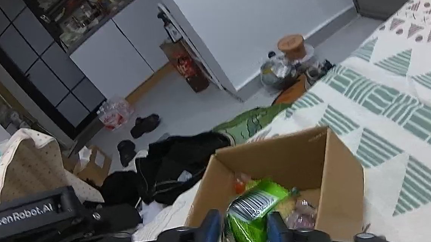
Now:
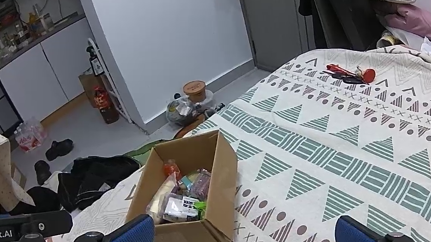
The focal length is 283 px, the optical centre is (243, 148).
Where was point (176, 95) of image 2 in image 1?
[270, 54]
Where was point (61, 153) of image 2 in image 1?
[147, 130]
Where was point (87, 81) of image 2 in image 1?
[171, 50]
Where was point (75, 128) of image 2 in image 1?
[162, 100]
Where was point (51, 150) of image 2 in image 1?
[136, 128]
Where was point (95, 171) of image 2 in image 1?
[175, 156]
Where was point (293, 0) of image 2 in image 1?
out of view
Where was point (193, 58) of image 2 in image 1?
[284, 10]
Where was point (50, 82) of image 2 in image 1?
[130, 56]
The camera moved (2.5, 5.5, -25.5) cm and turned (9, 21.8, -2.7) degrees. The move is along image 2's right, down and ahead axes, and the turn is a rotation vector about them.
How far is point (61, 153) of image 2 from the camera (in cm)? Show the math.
In image 1: (147, 130)
Lens distortion: too large to triangulate
Depth by eye ≈ 164.8 cm
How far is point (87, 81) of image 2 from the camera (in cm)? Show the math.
In image 1: (171, 50)
Lens distortion: too large to triangulate
Depth by eye ≈ 188.6 cm
